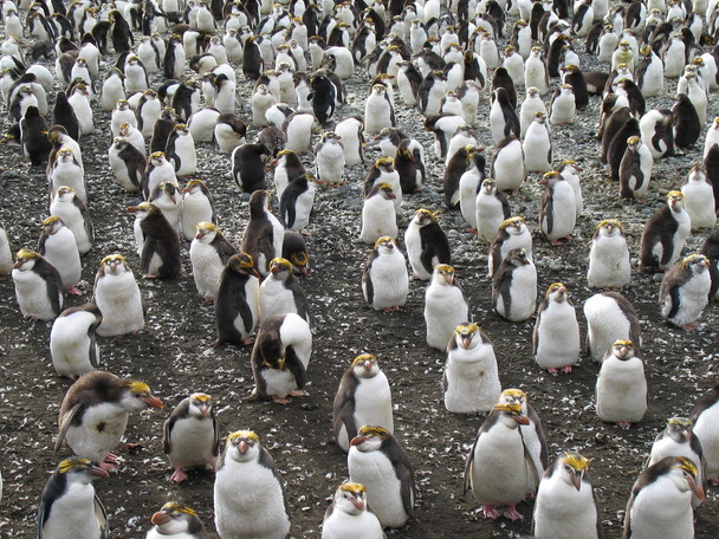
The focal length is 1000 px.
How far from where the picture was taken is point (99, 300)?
9074 millimetres

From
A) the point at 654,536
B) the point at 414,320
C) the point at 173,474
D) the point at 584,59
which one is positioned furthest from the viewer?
the point at 584,59

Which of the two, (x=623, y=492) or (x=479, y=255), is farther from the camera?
(x=479, y=255)

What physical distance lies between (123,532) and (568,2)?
18492mm

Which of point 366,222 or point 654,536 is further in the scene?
point 366,222

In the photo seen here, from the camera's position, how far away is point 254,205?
10245 millimetres

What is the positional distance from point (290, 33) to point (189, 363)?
1186 centimetres

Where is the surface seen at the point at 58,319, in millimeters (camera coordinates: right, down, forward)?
(-2486, 417, 8331)

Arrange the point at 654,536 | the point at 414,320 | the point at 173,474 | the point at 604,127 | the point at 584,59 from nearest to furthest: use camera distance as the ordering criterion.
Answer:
the point at 654,536
the point at 173,474
the point at 414,320
the point at 604,127
the point at 584,59

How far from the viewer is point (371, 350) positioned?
354 inches

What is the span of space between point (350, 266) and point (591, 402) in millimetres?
3483

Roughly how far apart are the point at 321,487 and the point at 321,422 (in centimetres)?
91

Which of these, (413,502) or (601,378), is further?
(601,378)

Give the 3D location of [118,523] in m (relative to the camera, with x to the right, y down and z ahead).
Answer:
(-1.56, 1.64, 6.48)

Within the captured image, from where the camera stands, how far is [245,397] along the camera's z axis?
8.11 meters

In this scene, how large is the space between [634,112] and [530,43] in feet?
16.6

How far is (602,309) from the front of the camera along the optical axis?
27.5ft

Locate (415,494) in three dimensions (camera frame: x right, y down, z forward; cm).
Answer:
(37, 147, 650)

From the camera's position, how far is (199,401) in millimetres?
6706

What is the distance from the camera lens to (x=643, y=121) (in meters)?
13.5

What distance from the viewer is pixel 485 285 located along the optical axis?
398 inches

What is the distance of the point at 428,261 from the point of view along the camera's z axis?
1007 centimetres

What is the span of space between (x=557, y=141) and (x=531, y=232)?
3.44 metres
